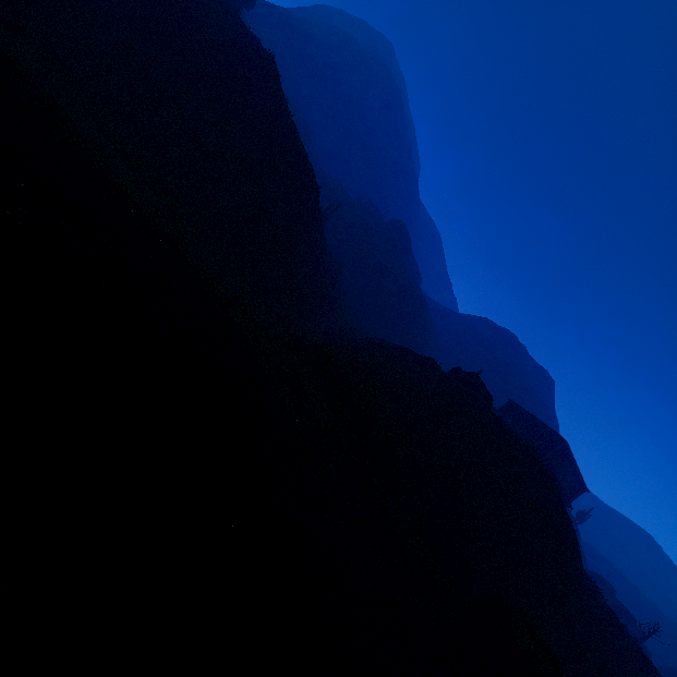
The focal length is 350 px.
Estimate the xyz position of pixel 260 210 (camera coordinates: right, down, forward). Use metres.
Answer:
(-5.53, -9.04, 24.53)

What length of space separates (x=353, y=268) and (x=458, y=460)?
132 feet

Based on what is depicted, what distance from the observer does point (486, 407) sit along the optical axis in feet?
95.3

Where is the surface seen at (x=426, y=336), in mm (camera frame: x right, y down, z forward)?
(16167, -460, 63784)

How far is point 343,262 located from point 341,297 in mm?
13082

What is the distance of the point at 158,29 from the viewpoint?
2222 cm

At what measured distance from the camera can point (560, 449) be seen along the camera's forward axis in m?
36.2

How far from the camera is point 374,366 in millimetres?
24191

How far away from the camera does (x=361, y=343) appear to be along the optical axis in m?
29.9

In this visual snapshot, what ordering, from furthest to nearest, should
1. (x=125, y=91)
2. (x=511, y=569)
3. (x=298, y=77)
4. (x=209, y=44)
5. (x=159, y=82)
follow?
(x=298, y=77) → (x=209, y=44) → (x=159, y=82) → (x=125, y=91) → (x=511, y=569)

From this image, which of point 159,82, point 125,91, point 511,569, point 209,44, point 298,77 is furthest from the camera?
point 298,77

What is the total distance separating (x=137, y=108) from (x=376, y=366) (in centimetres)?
2119

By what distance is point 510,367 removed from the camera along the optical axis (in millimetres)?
76549

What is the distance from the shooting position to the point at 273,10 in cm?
7818

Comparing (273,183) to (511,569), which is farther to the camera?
(273,183)

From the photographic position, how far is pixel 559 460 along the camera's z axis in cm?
3694

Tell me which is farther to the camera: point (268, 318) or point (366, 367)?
point (366, 367)

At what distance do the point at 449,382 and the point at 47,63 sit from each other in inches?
1122

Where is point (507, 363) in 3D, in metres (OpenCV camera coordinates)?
(37.37, 5.46, 77.29)

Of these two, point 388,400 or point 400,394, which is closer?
point 388,400

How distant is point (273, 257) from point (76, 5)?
55.6ft

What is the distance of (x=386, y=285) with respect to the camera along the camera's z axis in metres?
58.8

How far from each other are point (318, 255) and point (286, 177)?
880cm
